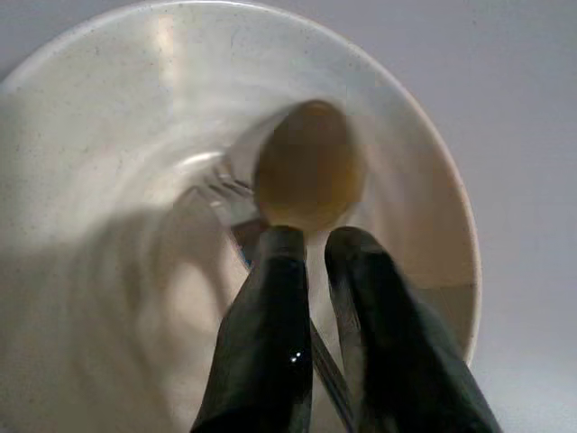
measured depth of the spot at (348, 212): 5 inches.
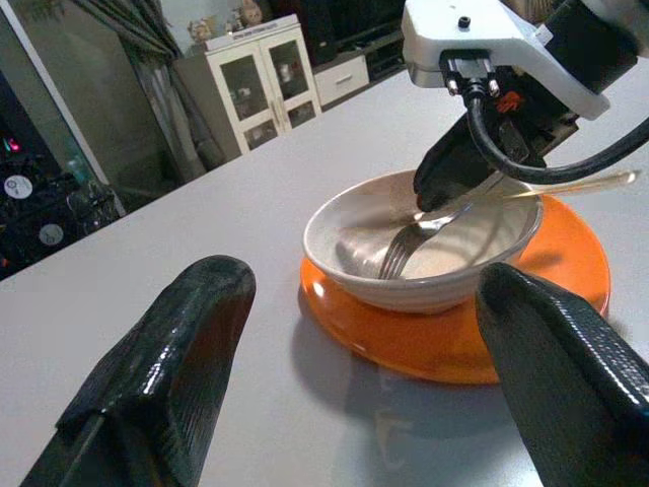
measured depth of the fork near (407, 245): 12 inches.
